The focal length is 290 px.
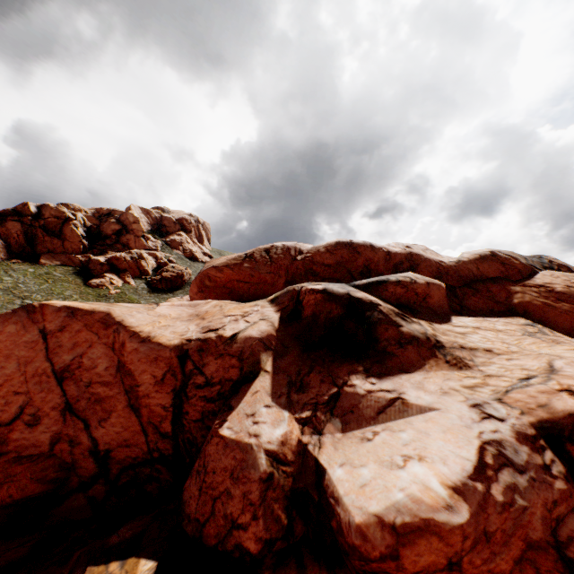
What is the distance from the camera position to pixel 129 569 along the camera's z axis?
930 centimetres

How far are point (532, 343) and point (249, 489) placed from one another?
1569 cm

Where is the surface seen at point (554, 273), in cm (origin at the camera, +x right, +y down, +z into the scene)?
(2195, -114, 2353)

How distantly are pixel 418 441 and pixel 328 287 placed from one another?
1004 cm

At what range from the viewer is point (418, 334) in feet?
51.5

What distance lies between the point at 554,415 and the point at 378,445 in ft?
19.6

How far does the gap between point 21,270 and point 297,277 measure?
50.9m

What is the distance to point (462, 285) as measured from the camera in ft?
76.0

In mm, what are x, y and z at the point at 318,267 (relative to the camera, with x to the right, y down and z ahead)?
(2649, -1604, 23875)

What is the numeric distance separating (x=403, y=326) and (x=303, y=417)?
25.0 ft

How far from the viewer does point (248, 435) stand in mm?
11148

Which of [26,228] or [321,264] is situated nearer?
[321,264]

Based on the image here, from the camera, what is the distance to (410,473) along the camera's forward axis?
8.76 m

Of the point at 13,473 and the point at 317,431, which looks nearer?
the point at 317,431

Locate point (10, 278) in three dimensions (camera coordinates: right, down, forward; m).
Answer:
(-43.08, -1.33, 44.69)

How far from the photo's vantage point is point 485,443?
9289 mm

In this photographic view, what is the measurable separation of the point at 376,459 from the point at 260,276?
57.3 ft

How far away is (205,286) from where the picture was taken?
88.7 feet

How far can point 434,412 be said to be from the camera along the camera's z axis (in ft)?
37.3

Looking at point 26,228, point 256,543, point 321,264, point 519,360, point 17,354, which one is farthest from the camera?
point 26,228

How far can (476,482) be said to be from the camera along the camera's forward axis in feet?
26.7

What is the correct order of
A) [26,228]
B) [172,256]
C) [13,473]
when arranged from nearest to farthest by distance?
[13,473] → [26,228] → [172,256]

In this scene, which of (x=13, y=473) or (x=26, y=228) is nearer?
(x=13, y=473)
